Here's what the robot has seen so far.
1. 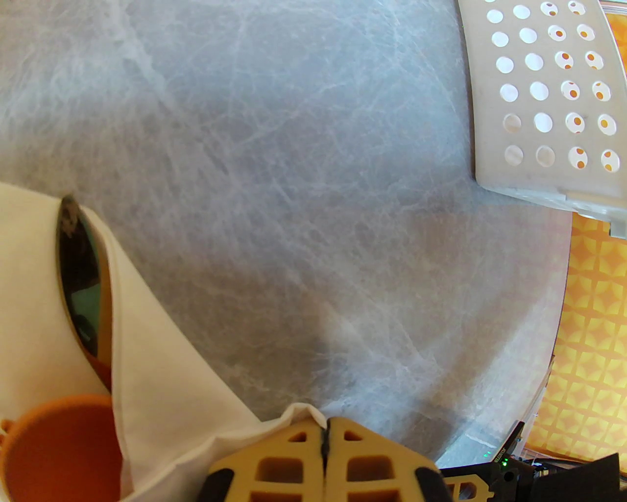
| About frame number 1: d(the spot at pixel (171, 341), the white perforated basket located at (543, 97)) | 15.5 cm |
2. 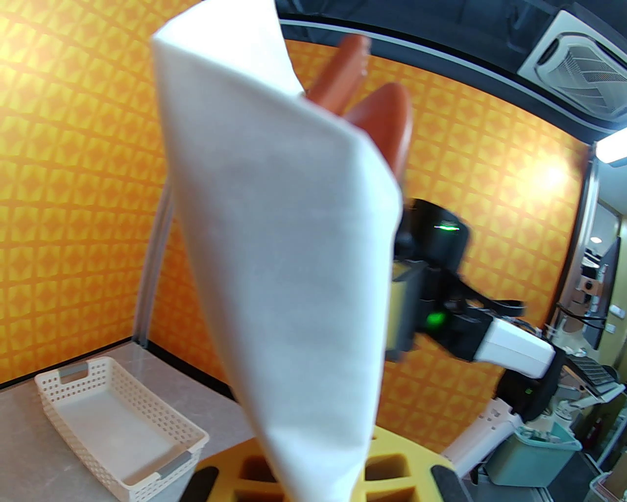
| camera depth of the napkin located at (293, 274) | 4.4 cm |
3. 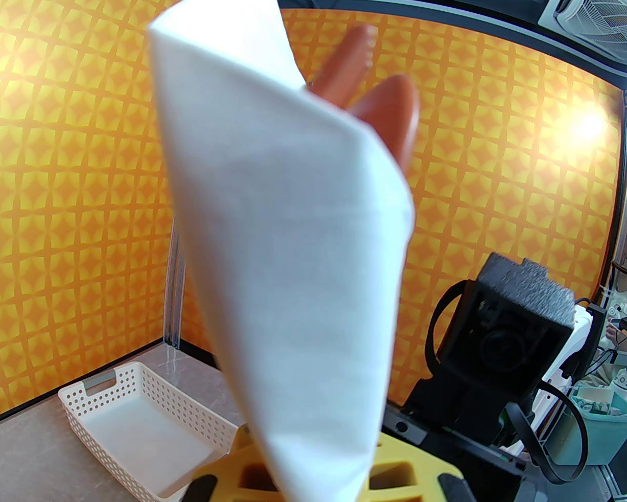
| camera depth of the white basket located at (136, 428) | 49.9 cm |
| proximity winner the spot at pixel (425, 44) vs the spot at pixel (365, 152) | The spot at pixel (365, 152) |
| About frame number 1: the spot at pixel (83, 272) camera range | 5.0 cm |
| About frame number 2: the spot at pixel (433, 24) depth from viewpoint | 196.4 cm |
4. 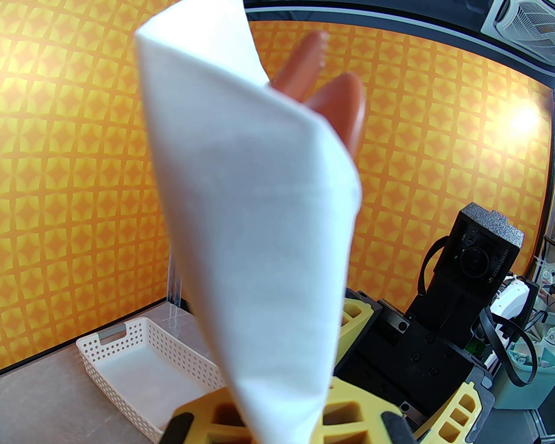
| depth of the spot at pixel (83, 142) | 48.6 cm |
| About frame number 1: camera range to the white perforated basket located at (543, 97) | 9.6 cm |
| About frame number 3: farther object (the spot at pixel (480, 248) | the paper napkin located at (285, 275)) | The spot at pixel (480, 248) |
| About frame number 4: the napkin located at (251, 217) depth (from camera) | 4.2 cm |
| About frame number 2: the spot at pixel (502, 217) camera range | 63.9 cm |
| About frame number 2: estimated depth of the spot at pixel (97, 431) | 43.0 cm |
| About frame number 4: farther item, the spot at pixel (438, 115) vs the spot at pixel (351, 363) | The spot at pixel (438, 115) |
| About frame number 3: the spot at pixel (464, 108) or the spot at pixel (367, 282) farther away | The spot at pixel (464, 108) |
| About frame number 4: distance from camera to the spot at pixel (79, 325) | 56.7 cm |
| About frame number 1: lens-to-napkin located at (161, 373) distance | 5.9 cm |
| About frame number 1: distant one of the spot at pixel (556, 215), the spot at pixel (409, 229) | The spot at pixel (556, 215) |
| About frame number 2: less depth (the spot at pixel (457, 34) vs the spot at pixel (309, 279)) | The spot at pixel (309, 279) |
